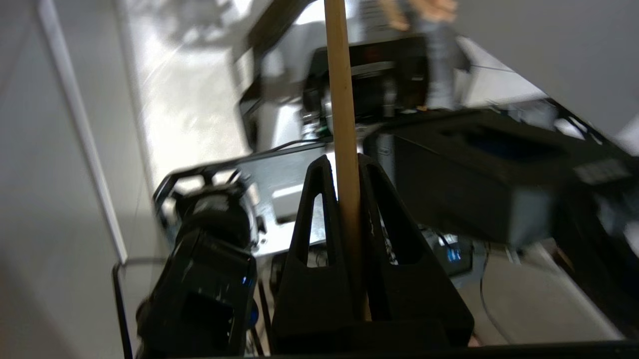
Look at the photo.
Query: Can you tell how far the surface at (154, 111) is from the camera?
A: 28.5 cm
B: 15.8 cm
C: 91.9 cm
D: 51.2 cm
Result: C
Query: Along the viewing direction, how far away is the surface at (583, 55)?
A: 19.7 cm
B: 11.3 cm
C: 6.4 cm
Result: A
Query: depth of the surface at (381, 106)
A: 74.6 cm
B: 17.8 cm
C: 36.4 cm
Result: A
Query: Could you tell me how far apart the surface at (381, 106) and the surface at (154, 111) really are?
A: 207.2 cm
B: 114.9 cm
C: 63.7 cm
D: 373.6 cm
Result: C
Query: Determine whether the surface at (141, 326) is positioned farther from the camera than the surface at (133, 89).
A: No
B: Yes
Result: A
